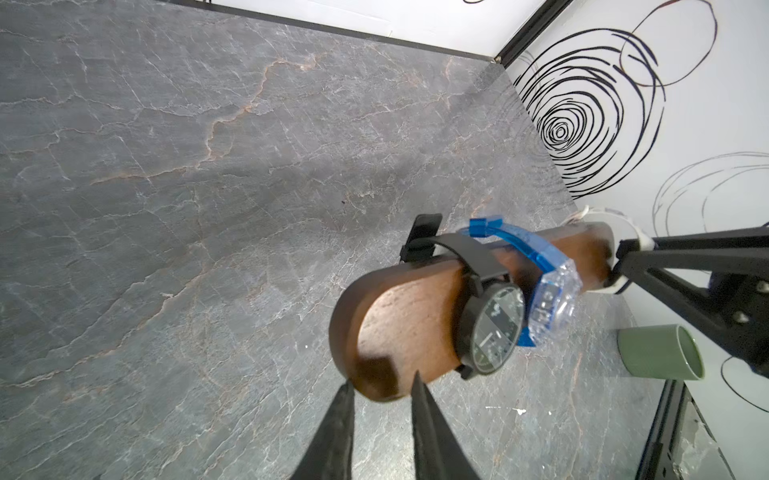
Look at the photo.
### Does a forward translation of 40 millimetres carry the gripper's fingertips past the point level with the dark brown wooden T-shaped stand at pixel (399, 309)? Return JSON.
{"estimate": true}

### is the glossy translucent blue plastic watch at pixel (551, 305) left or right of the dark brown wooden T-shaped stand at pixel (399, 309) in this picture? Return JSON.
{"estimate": "right"}

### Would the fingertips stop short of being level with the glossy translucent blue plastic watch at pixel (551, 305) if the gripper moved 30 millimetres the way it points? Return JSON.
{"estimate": true}

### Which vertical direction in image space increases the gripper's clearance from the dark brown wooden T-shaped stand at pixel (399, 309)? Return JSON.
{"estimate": "down"}

